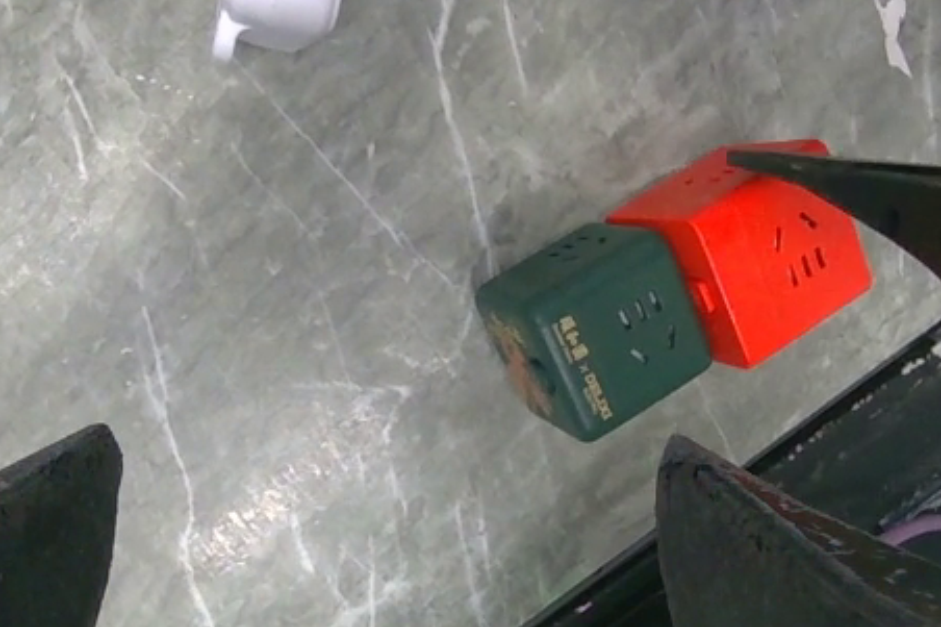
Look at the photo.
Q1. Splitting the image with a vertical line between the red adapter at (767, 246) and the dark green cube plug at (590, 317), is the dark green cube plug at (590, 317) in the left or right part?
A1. left

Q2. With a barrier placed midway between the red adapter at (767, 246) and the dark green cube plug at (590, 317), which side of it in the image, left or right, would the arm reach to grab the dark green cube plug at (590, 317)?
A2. left

